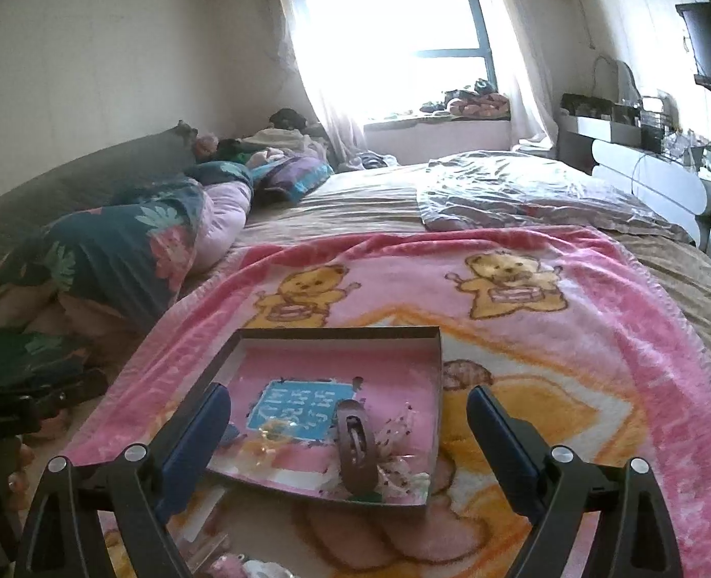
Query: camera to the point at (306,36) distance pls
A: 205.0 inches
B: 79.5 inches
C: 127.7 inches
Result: B
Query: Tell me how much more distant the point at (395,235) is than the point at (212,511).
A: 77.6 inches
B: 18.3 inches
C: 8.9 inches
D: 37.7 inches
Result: B
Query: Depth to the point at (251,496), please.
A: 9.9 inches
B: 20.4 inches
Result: A
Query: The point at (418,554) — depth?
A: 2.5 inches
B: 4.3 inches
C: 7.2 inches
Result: C
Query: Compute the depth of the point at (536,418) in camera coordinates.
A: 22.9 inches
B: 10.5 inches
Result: B
